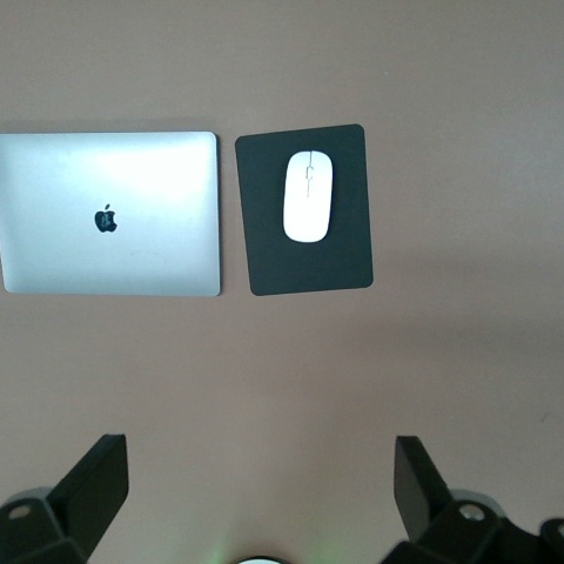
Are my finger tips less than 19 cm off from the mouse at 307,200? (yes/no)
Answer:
no
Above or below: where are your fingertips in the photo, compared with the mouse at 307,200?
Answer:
below
